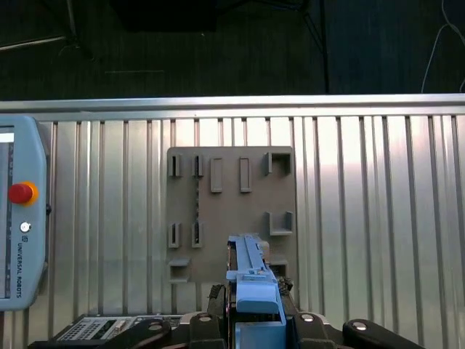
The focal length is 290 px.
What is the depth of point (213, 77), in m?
1.300
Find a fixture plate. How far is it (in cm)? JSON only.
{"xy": [232, 211], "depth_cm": 46.2}
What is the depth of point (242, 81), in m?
1.299
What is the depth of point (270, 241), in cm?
46.2
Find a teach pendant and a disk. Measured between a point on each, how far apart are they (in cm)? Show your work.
Teach pendant: pixel (22, 211), depth: about 42.5 cm
Disk: pixel (251, 276), depth: about 14.3 cm
Difference across the image: about 32.2 cm
Depth difference = 42.5 - 14.3 = 28.2 cm
Straight-line distance = sqrt(difference across the image^2 + depth difference^2) = sqrt(32.2^2 + 28.2^2) = 42.8 cm
